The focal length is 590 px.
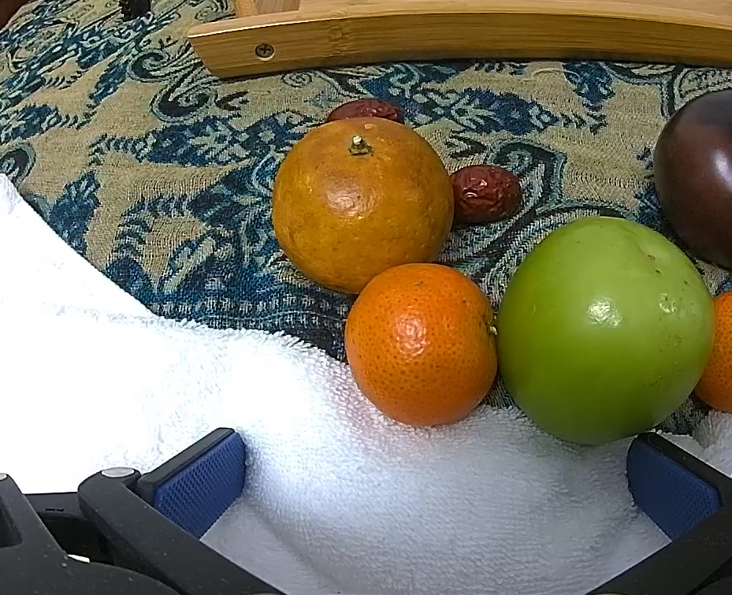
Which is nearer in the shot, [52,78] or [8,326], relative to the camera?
[8,326]

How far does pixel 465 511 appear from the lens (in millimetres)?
139

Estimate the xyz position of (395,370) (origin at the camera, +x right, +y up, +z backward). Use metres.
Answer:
(0.007, -0.017, -0.139)

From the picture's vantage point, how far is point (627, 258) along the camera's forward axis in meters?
0.13

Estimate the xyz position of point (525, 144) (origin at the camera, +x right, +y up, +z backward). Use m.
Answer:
(0.061, 0.059, -0.216)

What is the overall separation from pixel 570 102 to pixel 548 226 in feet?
0.24

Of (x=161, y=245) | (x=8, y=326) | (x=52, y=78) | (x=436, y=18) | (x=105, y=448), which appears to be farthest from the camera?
(x=52, y=78)

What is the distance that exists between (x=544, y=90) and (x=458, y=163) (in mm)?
63

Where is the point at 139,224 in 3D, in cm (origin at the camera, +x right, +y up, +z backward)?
(-8.4, 2.7, -20.5)

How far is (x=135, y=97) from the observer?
251 mm

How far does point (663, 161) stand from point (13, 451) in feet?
0.74

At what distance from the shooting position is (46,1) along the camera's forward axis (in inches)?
15.17

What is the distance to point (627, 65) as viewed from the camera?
24.3 centimetres

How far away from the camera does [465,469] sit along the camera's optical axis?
14.5 centimetres

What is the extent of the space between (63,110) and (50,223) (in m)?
0.08

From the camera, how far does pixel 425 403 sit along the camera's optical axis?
0.14 meters

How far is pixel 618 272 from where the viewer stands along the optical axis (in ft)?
0.42

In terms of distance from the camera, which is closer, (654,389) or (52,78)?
(654,389)

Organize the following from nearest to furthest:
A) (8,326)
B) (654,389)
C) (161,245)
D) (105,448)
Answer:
(654,389) < (105,448) < (8,326) < (161,245)

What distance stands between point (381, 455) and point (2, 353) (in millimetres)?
128

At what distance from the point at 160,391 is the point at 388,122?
0.10 meters

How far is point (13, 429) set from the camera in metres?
0.15

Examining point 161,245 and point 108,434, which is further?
point 161,245
